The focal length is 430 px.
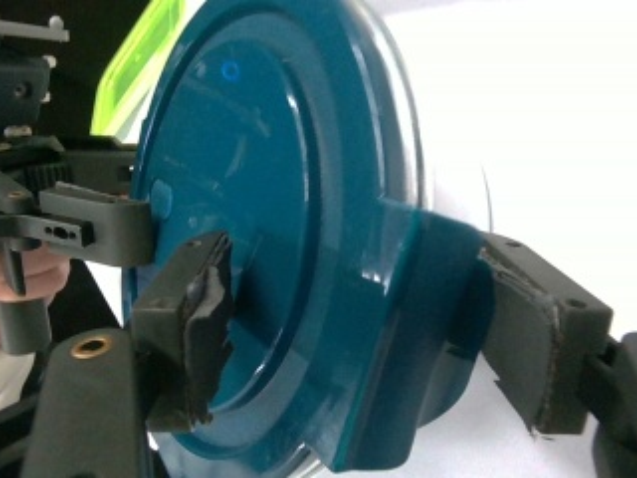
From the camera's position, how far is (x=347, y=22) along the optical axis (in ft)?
0.263

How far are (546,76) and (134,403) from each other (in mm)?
163

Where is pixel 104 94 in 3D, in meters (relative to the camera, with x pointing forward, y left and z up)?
(0.414, 0.208, 0.140)

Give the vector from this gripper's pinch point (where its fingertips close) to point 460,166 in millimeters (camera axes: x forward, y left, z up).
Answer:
(52, -47, 34)

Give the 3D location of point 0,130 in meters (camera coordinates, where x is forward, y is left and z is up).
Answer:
(0.199, 0.149, 0.051)

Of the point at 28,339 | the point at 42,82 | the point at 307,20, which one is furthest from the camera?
the point at 28,339

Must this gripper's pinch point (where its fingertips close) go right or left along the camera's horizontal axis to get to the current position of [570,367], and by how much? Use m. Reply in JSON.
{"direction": "right", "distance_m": 0.032}

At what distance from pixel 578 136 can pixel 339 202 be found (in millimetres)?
105

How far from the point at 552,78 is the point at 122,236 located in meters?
0.167

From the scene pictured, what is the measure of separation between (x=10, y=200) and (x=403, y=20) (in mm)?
192

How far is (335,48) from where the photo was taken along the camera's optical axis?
8.1 centimetres

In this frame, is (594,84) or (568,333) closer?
(568,333)

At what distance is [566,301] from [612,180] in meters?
0.083

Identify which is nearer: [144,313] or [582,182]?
[144,313]

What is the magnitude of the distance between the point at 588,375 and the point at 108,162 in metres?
0.222

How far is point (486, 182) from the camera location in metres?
0.156

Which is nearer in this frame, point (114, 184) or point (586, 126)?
point (586, 126)

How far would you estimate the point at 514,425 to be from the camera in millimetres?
126

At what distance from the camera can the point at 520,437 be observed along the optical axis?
12.4 cm

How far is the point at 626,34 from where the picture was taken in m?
0.138

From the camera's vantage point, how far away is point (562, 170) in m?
0.139

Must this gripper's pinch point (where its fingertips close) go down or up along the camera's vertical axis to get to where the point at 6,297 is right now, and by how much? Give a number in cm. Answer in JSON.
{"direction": "down", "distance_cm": 2.4}

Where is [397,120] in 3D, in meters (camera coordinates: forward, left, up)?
(0.069, -0.013, 0.019)

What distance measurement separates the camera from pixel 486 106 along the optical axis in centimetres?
16.6

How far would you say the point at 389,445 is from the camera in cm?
7.5

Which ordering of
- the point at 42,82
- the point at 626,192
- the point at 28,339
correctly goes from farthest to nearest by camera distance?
the point at 28,339
the point at 42,82
the point at 626,192

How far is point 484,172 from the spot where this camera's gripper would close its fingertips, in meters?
0.076
